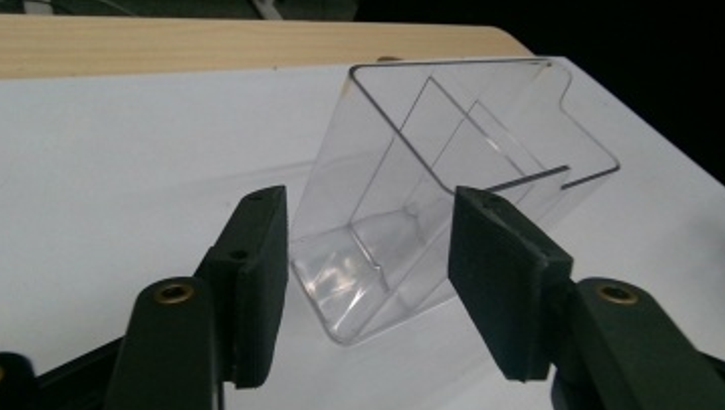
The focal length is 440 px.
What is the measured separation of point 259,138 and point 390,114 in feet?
0.357

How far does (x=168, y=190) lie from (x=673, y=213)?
0.394 m

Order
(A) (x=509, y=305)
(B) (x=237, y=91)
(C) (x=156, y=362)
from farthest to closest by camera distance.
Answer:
(B) (x=237, y=91)
(A) (x=509, y=305)
(C) (x=156, y=362)

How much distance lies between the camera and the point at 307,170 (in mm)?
256

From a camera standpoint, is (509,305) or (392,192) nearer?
(509,305)

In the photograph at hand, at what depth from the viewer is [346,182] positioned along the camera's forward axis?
6.28 inches

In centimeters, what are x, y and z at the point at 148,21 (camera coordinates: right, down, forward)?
(-16.3, -14.0, 32.8)

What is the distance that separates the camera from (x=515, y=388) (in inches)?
8.24

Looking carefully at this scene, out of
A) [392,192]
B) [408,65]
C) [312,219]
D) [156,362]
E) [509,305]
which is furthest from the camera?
[312,219]

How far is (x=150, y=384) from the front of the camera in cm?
5.4

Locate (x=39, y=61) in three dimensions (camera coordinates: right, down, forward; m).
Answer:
(-0.199, -0.088, 0.261)

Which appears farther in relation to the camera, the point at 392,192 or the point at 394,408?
the point at 394,408

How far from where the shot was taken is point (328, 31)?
0.414 m

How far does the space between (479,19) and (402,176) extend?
46.86 inches

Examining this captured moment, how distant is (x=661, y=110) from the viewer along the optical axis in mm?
682

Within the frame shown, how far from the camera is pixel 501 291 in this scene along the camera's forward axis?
0.288 ft

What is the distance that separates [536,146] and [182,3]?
5.376 feet

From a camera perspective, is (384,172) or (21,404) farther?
(384,172)

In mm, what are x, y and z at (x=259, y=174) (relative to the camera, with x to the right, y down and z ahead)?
(-57, -17, 240)

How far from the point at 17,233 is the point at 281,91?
174mm

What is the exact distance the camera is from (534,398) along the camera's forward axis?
20.9cm

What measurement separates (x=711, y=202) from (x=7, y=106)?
545 millimetres

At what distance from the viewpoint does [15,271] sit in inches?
6.37
